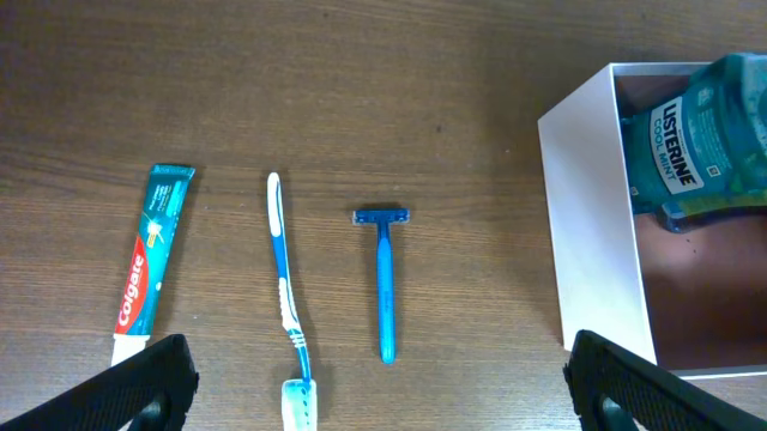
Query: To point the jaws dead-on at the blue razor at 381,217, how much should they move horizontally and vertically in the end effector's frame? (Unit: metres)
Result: 0.002 meters to the left, 0.059 meters down
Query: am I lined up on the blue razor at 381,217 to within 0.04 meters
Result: Nope
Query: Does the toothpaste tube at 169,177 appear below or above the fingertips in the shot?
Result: Above
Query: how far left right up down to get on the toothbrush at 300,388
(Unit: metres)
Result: 0.059 meters to the left, 0.157 meters down
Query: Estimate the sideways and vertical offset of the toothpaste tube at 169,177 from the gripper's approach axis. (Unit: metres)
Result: 0.159 meters to the left, 0.028 meters down
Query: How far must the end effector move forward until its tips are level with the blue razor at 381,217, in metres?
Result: Around 0.195 meters
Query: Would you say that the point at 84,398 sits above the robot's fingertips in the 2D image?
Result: Nope
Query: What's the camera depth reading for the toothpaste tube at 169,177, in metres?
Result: Around 0.287 meters
